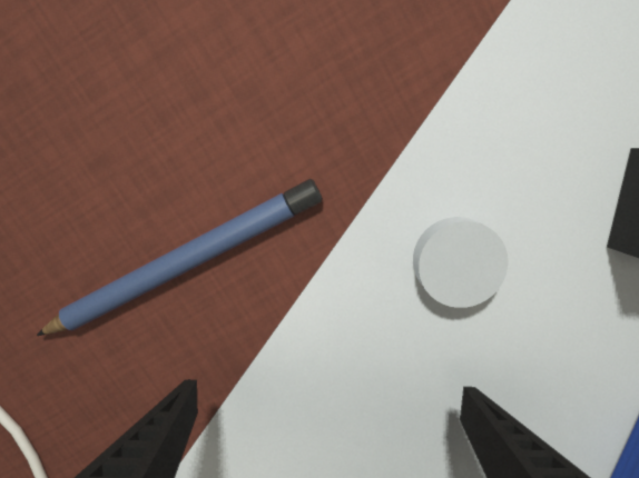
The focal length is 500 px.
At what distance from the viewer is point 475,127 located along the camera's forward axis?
19.3 centimetres

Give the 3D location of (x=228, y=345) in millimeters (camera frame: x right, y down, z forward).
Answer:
(-39, 45, 209)

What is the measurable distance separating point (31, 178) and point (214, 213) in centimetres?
7.3

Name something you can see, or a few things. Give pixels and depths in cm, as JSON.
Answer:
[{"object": "pen", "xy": [186, 257], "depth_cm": 19.2}, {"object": "cap", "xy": [460, 261], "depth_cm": 18.9}]

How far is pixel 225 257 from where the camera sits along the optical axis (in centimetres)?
20.2

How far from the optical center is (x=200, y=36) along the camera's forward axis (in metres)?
0.187

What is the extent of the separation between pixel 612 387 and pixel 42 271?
245 mm

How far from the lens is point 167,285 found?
0.204 meters

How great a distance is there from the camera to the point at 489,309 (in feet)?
0.676

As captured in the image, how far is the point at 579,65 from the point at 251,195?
0.433ft

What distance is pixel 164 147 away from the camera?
0.638 ft

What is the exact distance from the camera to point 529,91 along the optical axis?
0.626ft

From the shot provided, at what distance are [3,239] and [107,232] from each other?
0.140 ft

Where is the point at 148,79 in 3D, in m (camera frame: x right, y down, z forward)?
(-0.065, -0.060, 0.190)

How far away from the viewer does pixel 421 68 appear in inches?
7.47
